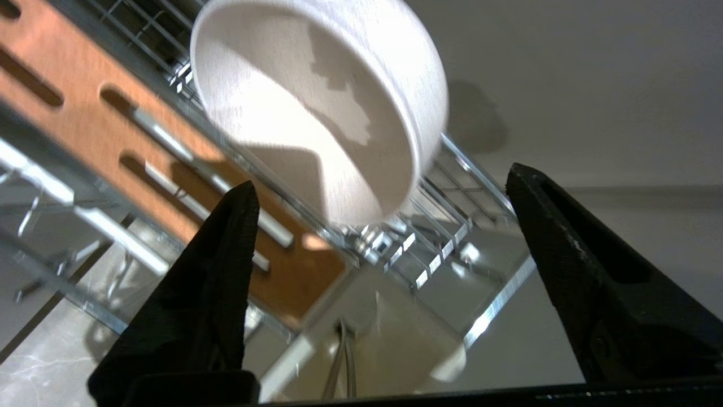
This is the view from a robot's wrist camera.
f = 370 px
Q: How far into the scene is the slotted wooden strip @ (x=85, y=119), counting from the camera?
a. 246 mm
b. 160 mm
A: b.
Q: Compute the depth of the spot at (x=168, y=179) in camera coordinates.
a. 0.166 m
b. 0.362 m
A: a.
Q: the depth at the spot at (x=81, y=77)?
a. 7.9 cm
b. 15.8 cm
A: b.
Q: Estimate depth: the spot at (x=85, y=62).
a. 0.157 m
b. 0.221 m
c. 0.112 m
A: a.
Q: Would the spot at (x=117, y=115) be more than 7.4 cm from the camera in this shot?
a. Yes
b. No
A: a.
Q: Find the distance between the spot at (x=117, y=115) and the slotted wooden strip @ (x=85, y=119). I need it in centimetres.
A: 1.4 cm.
